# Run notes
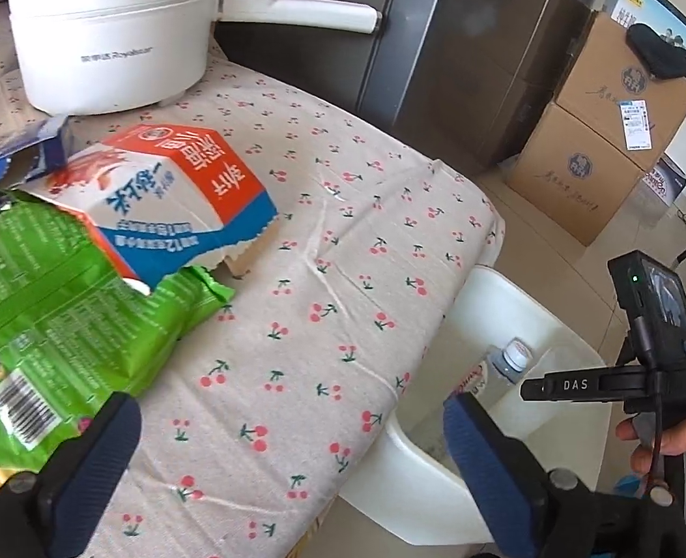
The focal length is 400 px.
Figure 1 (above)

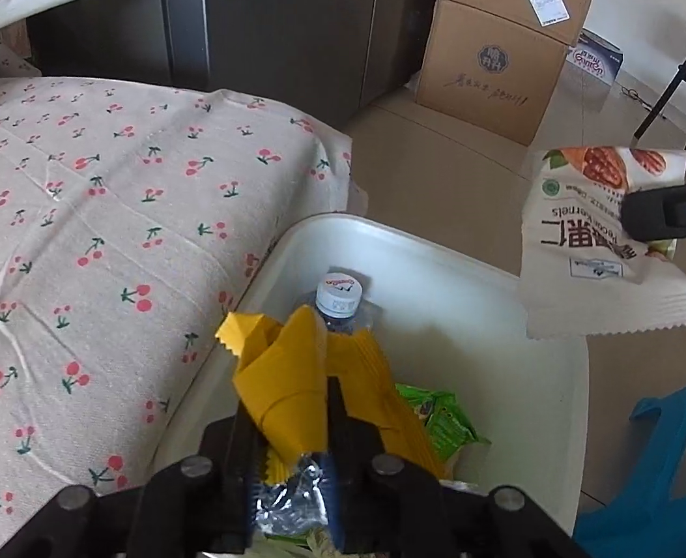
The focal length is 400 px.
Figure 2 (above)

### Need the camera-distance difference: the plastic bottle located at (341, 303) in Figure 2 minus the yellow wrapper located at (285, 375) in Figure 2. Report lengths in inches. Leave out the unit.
7.0

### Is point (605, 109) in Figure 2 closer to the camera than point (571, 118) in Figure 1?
No.

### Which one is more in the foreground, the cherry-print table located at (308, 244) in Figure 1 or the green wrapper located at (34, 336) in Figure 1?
green wrapper

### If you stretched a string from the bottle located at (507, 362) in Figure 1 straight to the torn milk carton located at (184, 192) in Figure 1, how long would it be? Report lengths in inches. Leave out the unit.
14.7

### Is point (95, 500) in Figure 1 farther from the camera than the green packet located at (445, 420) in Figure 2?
No.

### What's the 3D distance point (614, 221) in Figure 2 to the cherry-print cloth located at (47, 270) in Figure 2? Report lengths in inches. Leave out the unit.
9.6

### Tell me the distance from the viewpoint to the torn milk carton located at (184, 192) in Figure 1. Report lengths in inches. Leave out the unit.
8.5

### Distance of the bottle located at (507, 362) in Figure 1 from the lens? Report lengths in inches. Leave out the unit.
16.6

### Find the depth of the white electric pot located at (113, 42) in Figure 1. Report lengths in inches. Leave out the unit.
10.1

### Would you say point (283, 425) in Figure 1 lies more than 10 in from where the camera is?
No.

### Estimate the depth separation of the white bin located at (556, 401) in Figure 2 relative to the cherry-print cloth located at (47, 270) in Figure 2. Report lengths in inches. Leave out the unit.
3.2

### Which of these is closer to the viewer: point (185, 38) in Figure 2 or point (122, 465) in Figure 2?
point (122, 465) in Figure 2

